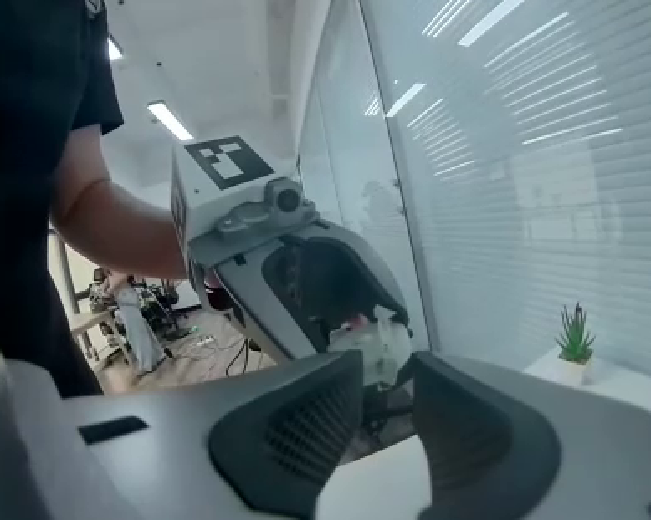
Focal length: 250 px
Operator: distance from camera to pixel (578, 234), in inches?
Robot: Approximately 11.5 inches.
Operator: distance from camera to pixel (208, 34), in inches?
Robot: Approximately 84.7 inches.
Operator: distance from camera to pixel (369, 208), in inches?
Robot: Approximately 48.8 inches.
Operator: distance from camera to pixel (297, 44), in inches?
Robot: Approximately 87.3 inches.
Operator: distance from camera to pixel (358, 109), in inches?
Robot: Approximately 41.6 inches.
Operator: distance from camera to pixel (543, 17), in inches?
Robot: Approximately 7.9 inches.
